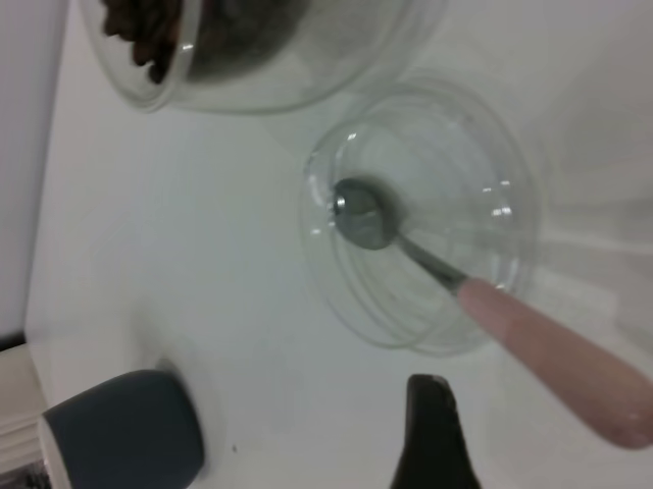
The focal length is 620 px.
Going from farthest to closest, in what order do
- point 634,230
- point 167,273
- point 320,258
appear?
point 167,273
point 320,258
point 634,230

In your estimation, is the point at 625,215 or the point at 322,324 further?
the point at 322,324

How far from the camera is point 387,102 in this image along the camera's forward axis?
21.0 cm

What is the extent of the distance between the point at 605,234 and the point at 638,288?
1.5 centimetres

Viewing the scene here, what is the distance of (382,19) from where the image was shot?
0.203 meters

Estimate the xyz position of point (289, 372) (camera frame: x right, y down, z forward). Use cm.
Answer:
(-1.6, 6.1, 30.9)

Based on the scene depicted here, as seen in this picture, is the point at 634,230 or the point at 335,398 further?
the point at 335,398

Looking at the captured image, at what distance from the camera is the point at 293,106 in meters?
0.254

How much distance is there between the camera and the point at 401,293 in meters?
0.226

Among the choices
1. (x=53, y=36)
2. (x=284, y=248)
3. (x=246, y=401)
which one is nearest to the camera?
(x=284, y=248)

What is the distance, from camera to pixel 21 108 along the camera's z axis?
541mm

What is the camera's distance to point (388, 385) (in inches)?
9.66

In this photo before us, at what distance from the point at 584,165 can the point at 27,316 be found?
93.4cm

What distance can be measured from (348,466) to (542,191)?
0.169 metres

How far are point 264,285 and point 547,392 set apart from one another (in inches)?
6.24

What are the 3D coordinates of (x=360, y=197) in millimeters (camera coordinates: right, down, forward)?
(15, -20, 233)

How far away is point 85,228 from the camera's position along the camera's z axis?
55.7 centimetres

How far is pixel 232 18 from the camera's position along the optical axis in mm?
160

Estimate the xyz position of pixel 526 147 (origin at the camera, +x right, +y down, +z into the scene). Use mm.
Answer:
(56, -28, 170)

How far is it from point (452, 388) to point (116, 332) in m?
0.405

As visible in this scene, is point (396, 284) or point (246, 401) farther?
point (246, 401)

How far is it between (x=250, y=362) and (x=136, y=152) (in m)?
0.167

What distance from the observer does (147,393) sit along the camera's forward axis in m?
0.420
